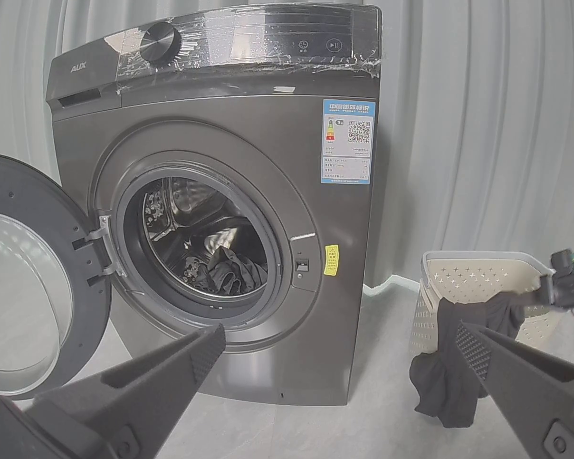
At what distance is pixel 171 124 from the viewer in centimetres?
33.8

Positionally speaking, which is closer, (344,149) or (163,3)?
(344,149)

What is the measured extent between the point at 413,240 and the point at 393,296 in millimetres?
258

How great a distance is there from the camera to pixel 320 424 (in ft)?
1.810

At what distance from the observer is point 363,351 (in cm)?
75.0

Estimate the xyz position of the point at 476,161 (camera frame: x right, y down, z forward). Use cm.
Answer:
(73.0, -25.6, 75.4)

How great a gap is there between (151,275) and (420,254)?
969 mm

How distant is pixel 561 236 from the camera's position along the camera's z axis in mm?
780

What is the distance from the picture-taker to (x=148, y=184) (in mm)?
399

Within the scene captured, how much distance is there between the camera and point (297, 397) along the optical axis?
574 millimetres

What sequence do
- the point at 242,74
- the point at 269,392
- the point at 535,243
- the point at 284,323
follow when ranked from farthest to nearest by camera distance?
the point at 535,243 > the point at 269,392 > the point at 284,323 > the point at 242,74

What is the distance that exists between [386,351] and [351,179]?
2.218 feet

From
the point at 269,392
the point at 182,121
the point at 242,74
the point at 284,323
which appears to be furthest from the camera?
the point at 269,392

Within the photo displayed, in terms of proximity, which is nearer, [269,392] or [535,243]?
[269,392]

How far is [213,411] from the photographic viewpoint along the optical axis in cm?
59.6

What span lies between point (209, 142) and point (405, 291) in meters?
0.993

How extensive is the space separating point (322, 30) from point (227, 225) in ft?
1.930

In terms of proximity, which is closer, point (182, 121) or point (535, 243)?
point (182, 121)

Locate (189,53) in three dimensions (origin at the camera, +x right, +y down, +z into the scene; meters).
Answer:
(-0.141, -0.228, 0.278)

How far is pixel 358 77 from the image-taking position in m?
0.261

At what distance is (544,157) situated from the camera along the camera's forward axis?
669 mm

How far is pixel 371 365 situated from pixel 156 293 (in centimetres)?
63.6

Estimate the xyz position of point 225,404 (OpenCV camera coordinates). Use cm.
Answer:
(-18.6, 48.4, 61.7)
